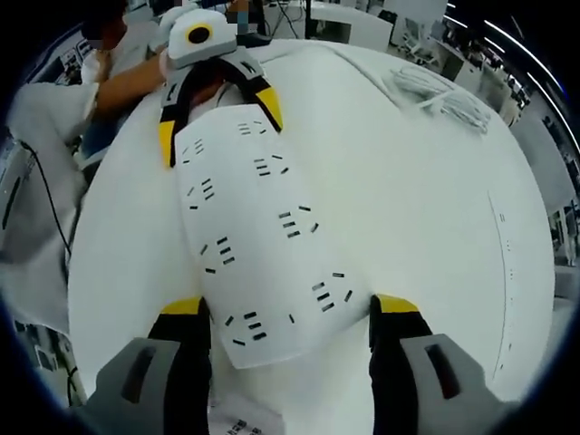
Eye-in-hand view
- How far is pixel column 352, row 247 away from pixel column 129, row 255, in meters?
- Just about 0.201 meters.
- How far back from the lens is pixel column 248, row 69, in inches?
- Somewhere near 6.4 inches.
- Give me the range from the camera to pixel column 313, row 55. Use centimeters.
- I'd say 27.6 centimeters.
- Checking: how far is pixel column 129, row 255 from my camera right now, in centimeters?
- That's 13.2 centimeters.
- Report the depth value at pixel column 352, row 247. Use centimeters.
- 13.9 centimeters from the camera.
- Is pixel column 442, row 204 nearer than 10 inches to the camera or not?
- Yes
